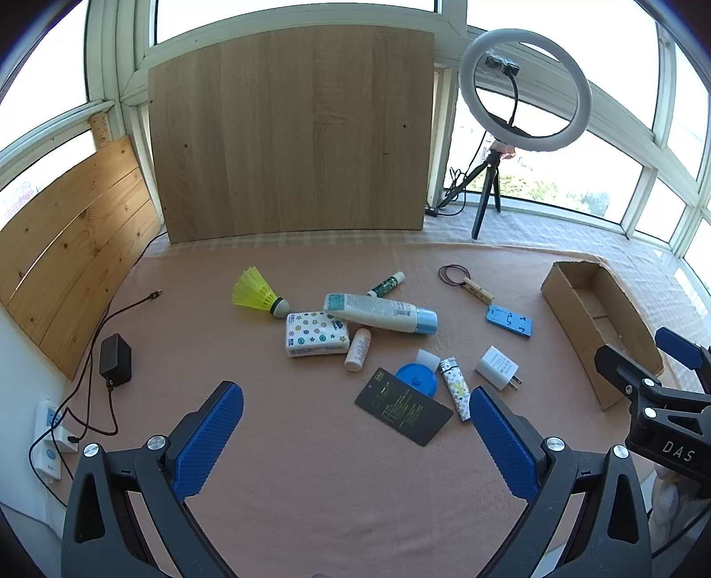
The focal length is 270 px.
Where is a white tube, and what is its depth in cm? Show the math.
Pixel: (373, 311)
Edge pixels: (324, 303), (437, 323)
Apparent size = √((437 - 324)² + (323 - 303)²) = 115 px
True size ≈ 14.2 cm
Depth = focal length · true size / apparent size = 270 · 14.2 / 115 = 33.3 cm
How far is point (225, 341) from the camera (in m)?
0.337
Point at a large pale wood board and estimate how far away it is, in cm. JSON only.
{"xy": [292, 129], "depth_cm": 39.8}
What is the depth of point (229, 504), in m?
0.198
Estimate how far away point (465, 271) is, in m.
0.439
